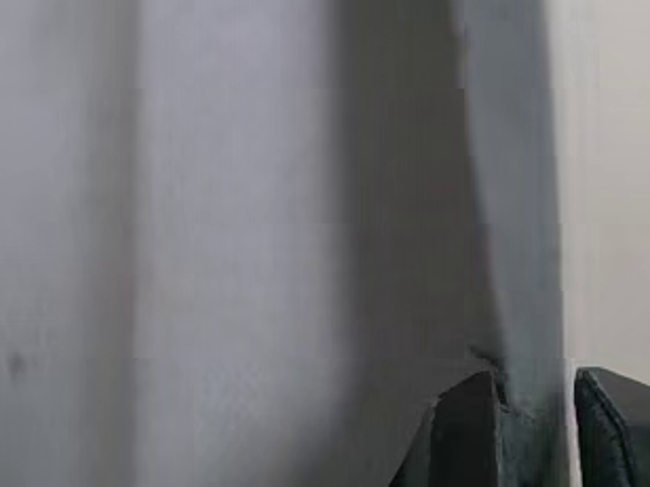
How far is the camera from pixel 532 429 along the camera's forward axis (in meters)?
0.102

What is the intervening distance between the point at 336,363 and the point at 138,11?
0.236 feet

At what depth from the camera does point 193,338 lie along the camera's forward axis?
123 mm

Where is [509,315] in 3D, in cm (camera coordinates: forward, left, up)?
(11.5, -2.6, -1.0)

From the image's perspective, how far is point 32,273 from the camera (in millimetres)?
133

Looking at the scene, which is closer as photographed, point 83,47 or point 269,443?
point 269,443

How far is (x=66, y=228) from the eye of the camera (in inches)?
5.32

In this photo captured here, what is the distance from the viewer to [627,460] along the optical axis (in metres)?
0.070

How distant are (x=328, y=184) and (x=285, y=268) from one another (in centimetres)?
1.4

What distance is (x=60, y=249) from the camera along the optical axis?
134mm

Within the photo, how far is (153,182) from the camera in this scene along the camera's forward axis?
0.441ft

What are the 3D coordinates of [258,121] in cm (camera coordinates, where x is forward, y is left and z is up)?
(13.4, 1.0, 1.9)

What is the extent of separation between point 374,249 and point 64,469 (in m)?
0.051

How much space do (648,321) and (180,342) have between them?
0.072m

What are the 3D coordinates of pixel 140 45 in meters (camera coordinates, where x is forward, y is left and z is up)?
(0.147, 0.029, 0.032)

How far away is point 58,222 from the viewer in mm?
136

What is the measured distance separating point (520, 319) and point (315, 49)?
2.11 inches

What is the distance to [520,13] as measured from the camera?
0.133 meters
